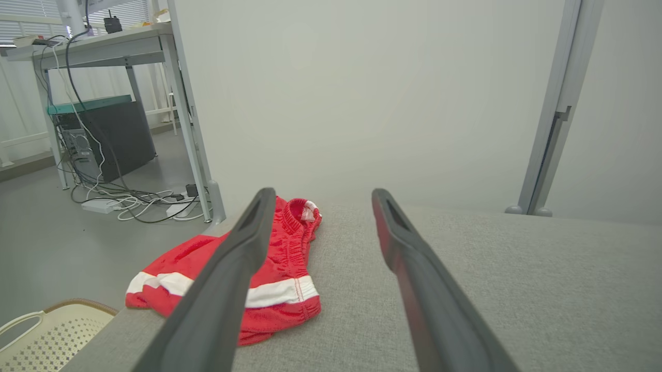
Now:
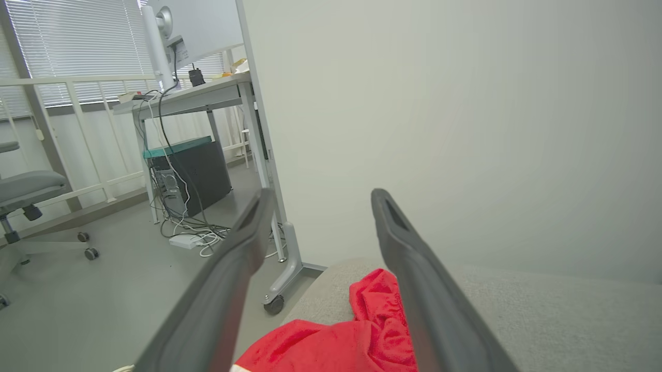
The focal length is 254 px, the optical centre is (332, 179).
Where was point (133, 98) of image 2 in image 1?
[33, 43]
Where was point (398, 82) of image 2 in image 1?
[314, 49]
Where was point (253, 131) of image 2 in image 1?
[176, 87]
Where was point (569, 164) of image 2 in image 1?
[442, 130]
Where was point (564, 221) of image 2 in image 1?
[437, 176]
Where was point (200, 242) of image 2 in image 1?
[118, 206]
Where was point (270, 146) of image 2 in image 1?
[193, 105]
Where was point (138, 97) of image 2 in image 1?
[39, 42]
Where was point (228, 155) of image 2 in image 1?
[153, 119]
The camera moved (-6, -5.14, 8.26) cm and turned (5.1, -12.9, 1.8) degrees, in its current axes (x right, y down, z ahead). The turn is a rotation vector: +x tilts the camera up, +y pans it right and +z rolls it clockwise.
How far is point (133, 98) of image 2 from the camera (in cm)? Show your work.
In image 1: (33, 43)
Lens distortion: too large to triangulate
Depth ≈ 136.3 cm
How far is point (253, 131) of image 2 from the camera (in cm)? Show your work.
In image 1: (176, 87)
Lens distortion: small
Without the rotation = (176, 87) rotated by (-5.1, 12.9, -1.8) degrees = (247, 123)
Shift in y = 123 − 131 = -8 px, too small to triangulate
Depth ≈ 90.5 cm
